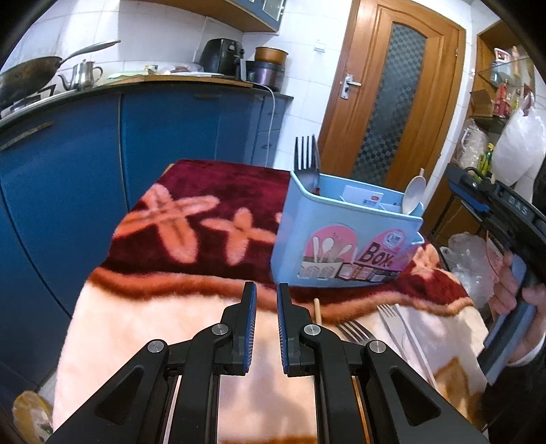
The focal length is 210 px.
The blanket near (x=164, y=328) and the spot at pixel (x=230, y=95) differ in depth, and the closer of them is the blanket near (x=164, y=328).
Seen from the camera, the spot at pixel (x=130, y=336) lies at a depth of 13.4 centimetres.
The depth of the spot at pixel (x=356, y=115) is 111.7 centimetres.
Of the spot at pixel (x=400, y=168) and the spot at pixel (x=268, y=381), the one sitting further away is the spot at pixel (x=400, y=168).
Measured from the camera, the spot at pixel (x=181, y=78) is 46.7 centimetres away.
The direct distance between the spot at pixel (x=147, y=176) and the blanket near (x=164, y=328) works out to 60.9 centimetres.
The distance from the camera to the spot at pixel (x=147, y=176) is 59.8 centimetres.
